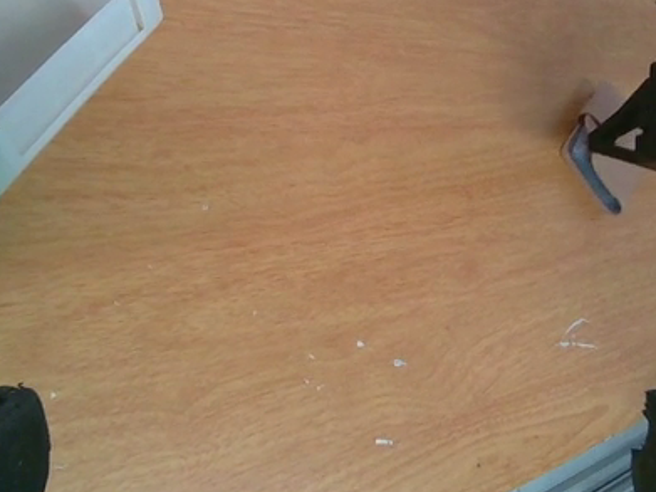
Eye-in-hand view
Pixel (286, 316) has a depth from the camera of fourteen inches.
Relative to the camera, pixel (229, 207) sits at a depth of fourteen inches.
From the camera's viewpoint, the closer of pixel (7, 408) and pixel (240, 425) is pixel (7, 408).
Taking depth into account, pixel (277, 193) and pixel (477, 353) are seven inches apart.
